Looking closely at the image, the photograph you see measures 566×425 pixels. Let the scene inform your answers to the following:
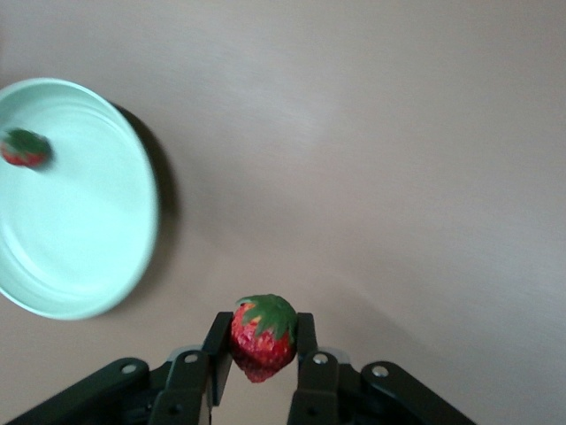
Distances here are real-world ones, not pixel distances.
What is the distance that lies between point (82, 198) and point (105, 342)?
0.133 meters

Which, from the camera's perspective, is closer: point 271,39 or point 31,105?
point 271,39

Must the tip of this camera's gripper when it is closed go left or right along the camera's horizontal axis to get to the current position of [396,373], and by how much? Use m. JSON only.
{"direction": "right", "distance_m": 0.046}

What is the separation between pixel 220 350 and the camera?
5.12 inches

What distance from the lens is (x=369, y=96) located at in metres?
0.245

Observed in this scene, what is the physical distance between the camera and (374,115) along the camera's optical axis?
9.65 inches

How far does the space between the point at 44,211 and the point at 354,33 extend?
0.304 m

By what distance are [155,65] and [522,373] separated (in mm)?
361

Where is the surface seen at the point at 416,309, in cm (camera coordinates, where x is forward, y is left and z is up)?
(25.1, -9.6, -6.8)

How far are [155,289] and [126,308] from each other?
0.036 m

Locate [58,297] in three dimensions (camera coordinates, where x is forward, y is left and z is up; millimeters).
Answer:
(303, 202, -72)

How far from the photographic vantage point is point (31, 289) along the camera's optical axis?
0.308 meters

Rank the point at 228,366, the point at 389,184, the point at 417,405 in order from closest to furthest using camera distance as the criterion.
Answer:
the point at 417,405 → the point at 228,366 → the point at 389,184

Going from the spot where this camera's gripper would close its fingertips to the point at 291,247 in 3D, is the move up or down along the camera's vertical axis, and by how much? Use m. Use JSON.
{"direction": "up", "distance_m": 0.038}

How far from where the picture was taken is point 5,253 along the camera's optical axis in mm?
315

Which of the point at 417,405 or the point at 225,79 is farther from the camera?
the point at 225,79

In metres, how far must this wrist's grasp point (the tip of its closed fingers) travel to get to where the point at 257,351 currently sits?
0.036

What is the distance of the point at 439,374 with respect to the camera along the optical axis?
252 millimetres

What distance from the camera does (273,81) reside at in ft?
0.849

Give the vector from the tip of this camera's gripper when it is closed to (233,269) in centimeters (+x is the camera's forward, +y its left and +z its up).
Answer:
(11.5, 3.3, 1.9)

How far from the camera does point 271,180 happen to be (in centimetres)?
26.6

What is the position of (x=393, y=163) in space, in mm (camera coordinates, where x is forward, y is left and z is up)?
(245, -78, 38)

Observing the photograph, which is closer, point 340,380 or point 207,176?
point 340,380

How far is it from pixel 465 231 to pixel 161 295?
248mm

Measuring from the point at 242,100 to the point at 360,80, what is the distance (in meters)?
0.090

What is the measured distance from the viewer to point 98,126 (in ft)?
0.951

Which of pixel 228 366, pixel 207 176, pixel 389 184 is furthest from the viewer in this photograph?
pixel 207 176
